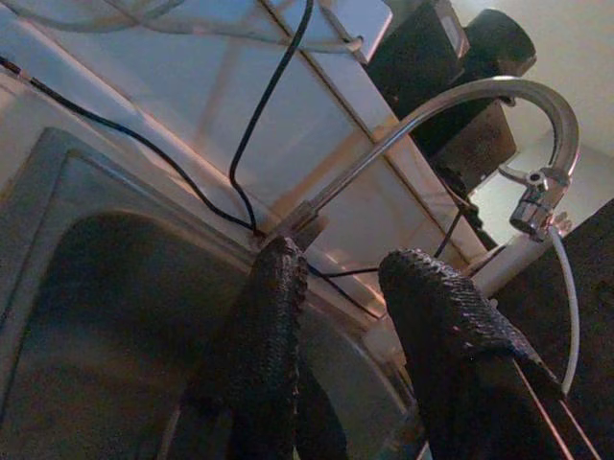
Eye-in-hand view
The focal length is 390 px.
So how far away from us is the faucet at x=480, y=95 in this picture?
39.7 centimetres
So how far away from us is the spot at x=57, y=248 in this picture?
22.0 centimetres
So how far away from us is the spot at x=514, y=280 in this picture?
55.5 centimetres
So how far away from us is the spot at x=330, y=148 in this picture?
47.6 centimetres
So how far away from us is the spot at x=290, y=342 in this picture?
6.7 centimetres
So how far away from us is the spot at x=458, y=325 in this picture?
6.5 centimetres
